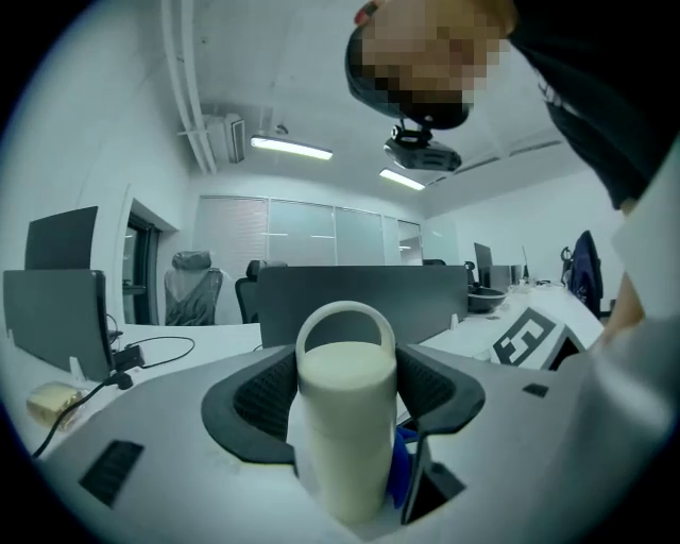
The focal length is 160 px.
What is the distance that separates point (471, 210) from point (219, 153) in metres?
5.033

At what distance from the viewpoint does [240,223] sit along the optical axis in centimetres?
218.9

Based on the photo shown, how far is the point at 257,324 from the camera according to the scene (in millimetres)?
753

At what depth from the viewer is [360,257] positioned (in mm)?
3102

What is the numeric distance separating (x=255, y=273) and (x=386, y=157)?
347.2 cm

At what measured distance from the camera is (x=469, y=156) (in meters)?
2.569

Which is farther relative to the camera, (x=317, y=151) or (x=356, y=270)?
(x=317, y=151)

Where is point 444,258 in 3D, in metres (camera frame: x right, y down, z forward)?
(2.484, -0.262, 3.589)

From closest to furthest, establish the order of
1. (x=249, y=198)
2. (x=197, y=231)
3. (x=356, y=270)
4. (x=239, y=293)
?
1. (x=356, y=270)
2. (x=239, y=293)
3. (x=197, y=231)
4. (x=249, y=198)

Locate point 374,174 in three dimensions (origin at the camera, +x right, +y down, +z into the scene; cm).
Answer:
(71.2, -222.1, 341.3)

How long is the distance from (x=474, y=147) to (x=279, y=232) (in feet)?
13.658

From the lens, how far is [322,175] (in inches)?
111.83

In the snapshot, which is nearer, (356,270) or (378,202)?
(356,270)

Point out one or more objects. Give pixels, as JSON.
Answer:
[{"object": "bottle", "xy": [342, 424]}, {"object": "cloth", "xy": [400, 480]}]

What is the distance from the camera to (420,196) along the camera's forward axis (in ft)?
13.635

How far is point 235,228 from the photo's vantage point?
2.151m

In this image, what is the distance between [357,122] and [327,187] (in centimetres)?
127.3

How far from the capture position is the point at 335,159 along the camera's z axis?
2.969 m
